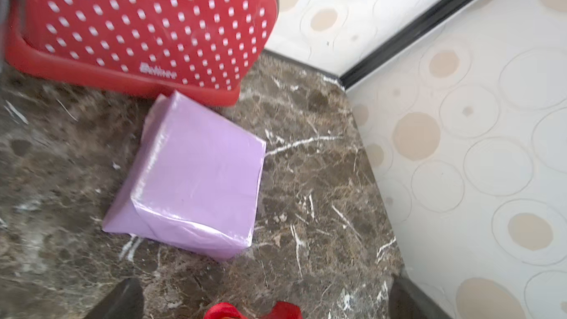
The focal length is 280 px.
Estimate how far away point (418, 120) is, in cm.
64.6
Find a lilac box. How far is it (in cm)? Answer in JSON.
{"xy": [186, 199], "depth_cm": 26.7}
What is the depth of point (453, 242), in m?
0.570
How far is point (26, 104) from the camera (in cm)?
28.7
